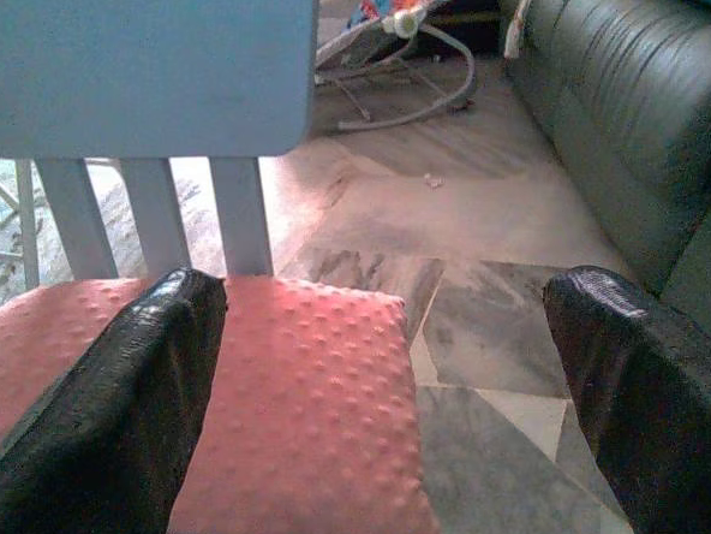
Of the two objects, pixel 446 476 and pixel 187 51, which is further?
pixel 446 476

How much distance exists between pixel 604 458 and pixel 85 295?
431 millimetres

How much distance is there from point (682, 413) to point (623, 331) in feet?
0.047

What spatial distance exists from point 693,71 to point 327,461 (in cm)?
62.6

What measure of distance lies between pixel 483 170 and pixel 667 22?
1.577 feet

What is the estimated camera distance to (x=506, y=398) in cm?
73.0

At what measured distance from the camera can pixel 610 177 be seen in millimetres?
807

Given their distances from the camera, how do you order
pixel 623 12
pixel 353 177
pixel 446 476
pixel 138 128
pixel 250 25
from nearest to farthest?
pixel 250 25
pixel 138 128
pixel 446 476
pixel 623 12
pixel 353 177

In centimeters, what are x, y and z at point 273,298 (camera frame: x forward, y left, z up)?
(41.1, 7.0, -2.7)

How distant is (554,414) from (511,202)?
473mm

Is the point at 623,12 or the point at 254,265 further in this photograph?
the point at 623,12

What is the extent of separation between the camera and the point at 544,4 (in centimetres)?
99.4

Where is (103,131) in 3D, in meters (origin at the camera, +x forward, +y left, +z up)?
(0.416, 0.218, 0.117)

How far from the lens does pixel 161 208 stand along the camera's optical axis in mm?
453

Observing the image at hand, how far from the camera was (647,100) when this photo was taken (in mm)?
663

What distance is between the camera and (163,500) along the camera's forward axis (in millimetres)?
72

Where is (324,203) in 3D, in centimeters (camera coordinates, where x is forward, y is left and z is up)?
(107.0, 6.9, 13.8)

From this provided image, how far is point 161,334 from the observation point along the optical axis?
7.0cm

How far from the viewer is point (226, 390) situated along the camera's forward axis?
34.4 cm

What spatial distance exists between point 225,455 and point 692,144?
629mm

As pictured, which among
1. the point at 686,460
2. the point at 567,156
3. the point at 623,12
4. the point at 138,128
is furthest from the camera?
the point at 567,156

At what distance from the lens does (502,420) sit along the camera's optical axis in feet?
2.313

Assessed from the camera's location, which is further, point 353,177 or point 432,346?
point 353,177
